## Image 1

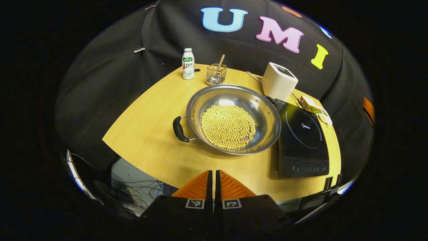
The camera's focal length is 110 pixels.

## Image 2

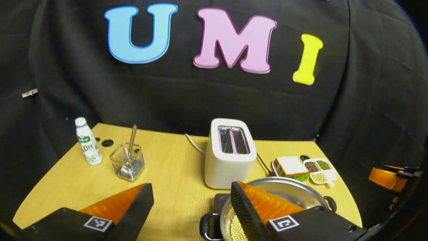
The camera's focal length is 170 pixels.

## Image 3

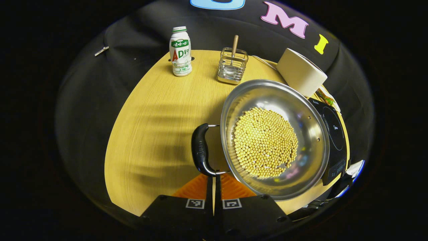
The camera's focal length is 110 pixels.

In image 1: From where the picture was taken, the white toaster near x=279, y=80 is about 36.7 cm away.
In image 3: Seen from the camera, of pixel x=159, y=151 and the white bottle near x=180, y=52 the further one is the white bottle near x=180, y=52.
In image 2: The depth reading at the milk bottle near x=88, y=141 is 41.3 cm.
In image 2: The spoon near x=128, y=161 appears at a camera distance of 44.0 cm.
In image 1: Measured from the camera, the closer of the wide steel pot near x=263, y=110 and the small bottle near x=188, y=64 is the wide steel pot.
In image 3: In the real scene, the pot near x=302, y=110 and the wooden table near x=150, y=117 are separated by 40.3 cm, point to point.
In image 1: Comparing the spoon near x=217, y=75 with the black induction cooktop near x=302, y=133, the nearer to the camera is the black induction cooktop.
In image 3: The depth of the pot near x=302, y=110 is 22.4 cm.
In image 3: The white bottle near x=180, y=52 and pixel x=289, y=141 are 39.2 cm apart.
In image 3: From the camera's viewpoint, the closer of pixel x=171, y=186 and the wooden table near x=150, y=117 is pixel x=171, y=186.
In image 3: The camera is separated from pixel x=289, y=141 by 21.8 cm.
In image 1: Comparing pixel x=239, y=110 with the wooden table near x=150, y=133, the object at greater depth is pixel x=239, y=110.
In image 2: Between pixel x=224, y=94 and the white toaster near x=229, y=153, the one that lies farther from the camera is pixel x=224, y=94.
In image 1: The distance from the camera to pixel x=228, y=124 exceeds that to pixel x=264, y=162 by 6.4 cm.
